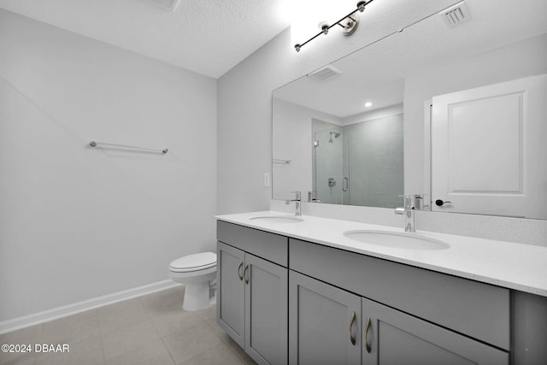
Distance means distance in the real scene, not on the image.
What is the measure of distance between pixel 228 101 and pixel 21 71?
1.66 metres

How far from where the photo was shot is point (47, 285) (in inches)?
73.3

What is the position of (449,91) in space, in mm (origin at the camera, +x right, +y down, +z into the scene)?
(820, -427, 1077)

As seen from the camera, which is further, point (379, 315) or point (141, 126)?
point (141, 126)

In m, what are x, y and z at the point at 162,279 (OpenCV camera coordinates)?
(-1.17, 1.03, 2.43)

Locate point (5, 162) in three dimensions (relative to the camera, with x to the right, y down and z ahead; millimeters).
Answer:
(-1990, -146, 1713)

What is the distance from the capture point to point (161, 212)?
2.44 meters

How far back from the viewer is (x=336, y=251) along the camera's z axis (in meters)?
0.94

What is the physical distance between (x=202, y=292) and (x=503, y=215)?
211 centimetres

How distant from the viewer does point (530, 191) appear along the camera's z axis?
89cm

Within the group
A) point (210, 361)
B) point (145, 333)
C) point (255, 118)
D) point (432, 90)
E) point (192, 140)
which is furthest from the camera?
point (192, 140)

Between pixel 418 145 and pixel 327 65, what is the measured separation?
2.68ft

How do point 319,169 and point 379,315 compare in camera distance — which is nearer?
point 379,315

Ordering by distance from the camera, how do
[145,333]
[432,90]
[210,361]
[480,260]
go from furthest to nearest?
[145,333], [210,361], [432,90], [480,260]

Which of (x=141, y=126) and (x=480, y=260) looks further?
(x=141, y=126)

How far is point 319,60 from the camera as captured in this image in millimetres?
1650

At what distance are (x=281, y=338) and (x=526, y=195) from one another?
1.22 meters

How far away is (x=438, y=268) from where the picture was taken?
2.14ft

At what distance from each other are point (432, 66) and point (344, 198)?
2.75 feet

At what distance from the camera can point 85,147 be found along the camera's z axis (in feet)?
6.64

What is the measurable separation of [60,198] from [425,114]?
2687mm

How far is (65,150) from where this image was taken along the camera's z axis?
1.94m

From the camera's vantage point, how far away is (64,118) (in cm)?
193
